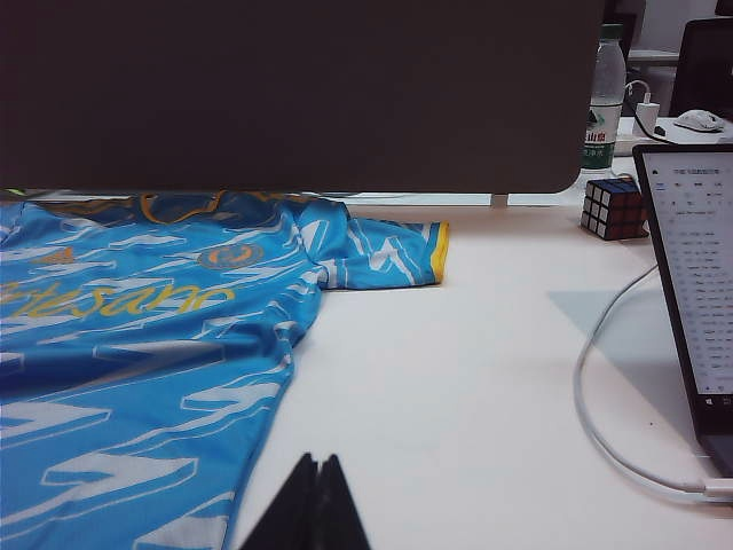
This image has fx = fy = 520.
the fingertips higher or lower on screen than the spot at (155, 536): higher
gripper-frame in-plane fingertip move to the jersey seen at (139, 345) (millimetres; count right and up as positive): (-176, -175)
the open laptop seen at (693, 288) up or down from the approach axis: down
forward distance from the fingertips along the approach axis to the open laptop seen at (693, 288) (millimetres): 213
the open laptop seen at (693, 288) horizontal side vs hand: right
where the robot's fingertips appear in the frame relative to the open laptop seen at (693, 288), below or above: below
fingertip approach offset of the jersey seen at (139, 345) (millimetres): 247
